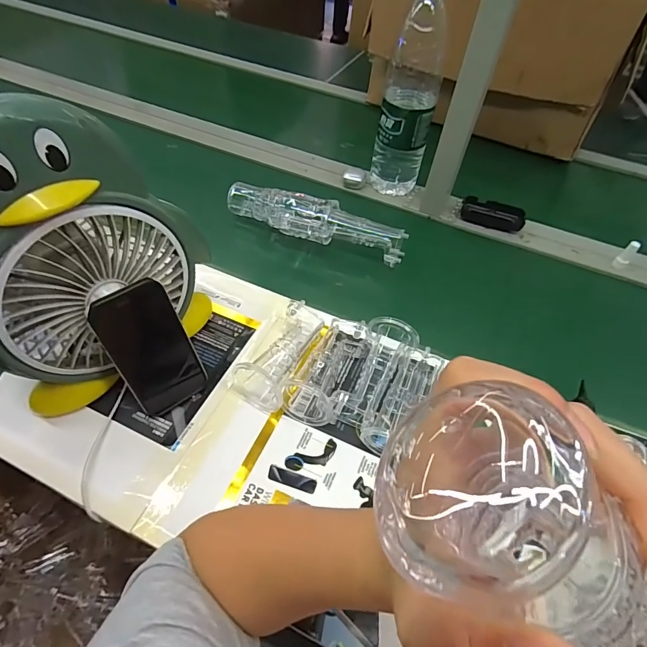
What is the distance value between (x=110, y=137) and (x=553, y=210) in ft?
3.431

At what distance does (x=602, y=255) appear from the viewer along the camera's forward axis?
690 millimetres

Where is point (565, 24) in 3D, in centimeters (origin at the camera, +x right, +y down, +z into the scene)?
(42.7, -52.8, 71.1)

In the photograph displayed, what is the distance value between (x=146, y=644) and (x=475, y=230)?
0.724 metres

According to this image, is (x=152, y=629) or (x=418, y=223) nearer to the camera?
(x=152, y=629)

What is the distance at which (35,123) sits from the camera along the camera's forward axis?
30.6 cm

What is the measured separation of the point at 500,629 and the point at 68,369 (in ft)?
1.460

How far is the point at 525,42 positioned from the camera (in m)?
0.747

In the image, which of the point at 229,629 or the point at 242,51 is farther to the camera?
the point at 242,51

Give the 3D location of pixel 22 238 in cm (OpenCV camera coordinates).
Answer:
(-24.6, -6.9, 32.8)

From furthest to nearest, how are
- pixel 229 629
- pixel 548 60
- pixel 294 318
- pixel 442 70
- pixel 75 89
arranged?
pixel 75 89 → pixel 548 60 → pixel 442 70 → pixel 294 318 → pixel 229 629

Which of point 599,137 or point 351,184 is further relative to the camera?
point 599,137

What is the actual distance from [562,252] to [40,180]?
75.7cm

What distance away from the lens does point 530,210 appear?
102.5cm

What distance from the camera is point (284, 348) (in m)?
0.482

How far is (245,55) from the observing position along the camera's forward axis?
2.225m

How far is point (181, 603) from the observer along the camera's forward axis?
251 millimetres

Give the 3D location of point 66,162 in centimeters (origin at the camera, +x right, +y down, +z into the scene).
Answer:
(-21.2, -13.3, 33.2)

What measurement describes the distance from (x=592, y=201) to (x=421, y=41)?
0.677 m

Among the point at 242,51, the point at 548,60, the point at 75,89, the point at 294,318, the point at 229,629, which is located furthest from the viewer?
the point at 242,51

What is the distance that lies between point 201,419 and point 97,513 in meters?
0.130

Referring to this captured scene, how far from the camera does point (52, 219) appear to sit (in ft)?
1.100

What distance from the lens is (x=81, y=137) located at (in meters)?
0.332
